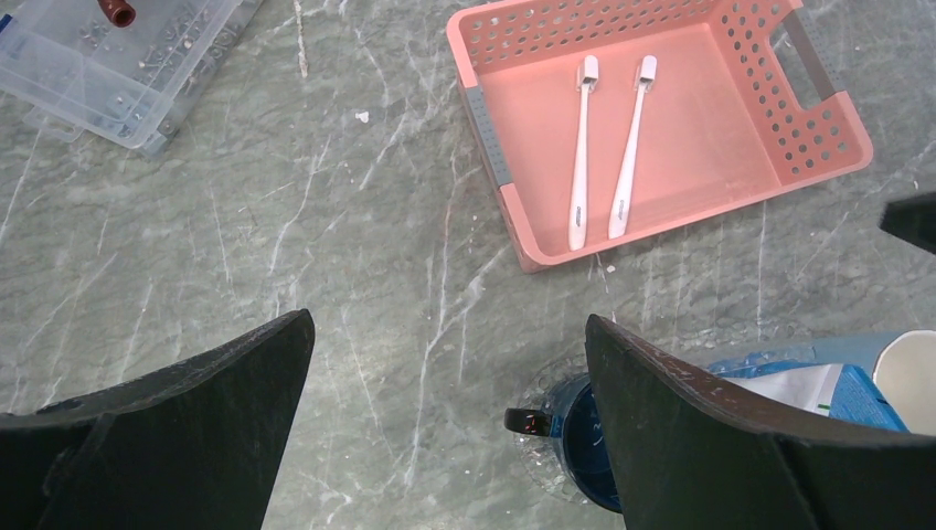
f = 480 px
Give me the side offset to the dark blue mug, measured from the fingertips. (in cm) Right 7.0 cm
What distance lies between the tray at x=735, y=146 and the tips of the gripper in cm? 42.3 cm
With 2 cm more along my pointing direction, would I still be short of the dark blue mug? Yes
